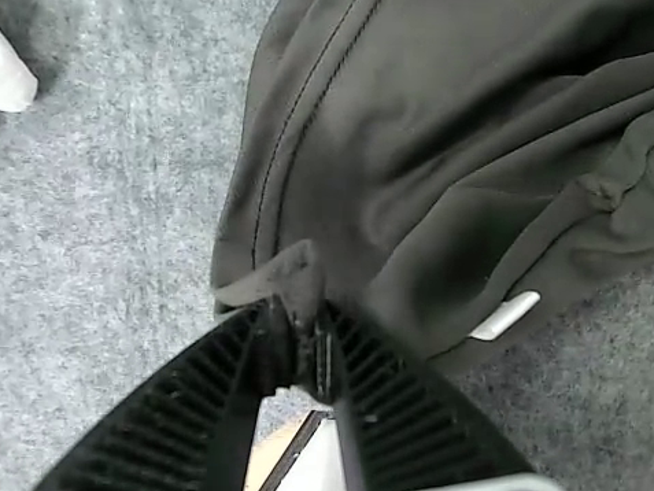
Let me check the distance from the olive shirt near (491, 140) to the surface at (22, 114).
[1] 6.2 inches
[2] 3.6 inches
1
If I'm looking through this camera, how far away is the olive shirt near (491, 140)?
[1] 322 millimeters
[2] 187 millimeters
2
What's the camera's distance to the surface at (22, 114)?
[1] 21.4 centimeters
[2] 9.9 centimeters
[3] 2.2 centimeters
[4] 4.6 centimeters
1
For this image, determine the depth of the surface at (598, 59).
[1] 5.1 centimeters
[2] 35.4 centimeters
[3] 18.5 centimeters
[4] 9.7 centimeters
3
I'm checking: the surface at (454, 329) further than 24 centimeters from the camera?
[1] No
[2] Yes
1
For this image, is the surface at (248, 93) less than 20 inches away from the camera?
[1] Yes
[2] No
1
